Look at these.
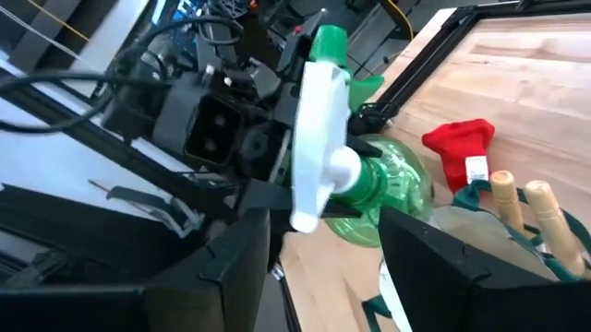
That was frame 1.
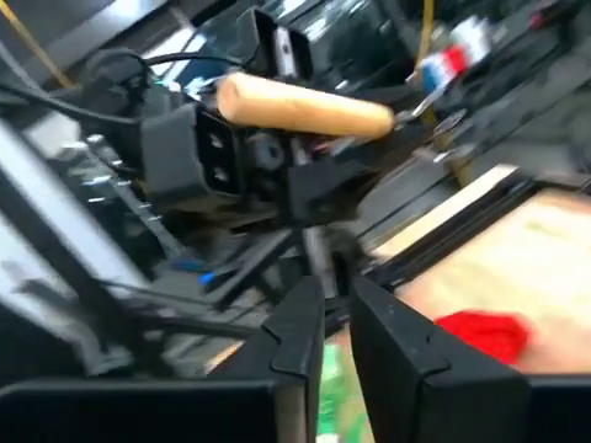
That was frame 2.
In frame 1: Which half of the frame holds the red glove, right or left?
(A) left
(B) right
B
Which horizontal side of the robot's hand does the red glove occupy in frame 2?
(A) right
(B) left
A
